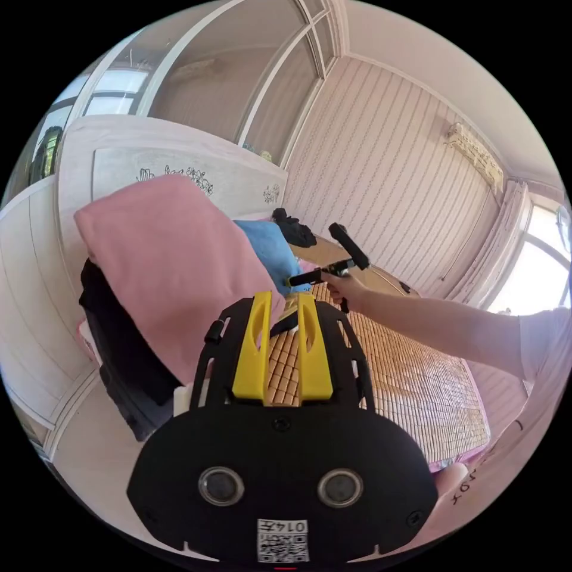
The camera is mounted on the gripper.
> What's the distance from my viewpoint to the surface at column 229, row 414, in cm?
4.7 centimeters
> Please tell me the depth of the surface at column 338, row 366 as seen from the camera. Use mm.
71 millimeters
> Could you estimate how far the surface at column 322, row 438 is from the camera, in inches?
1.6 inches
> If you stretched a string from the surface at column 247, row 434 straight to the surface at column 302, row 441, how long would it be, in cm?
1.8 centimeters
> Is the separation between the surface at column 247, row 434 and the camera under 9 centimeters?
Yes
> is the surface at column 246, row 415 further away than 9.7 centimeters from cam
No
